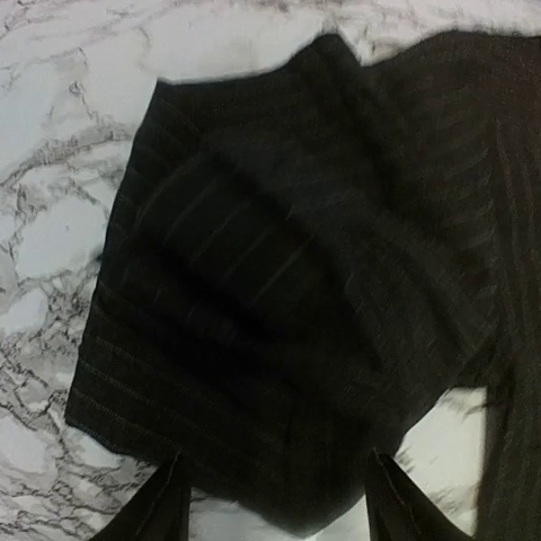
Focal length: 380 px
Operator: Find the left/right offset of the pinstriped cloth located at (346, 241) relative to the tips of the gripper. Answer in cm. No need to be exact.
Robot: right by 3 centimetres
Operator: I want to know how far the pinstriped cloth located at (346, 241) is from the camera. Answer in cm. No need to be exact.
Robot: approximately 15 centimetres
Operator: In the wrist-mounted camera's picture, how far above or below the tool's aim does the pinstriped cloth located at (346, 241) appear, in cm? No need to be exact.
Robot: up by 4 centimetres
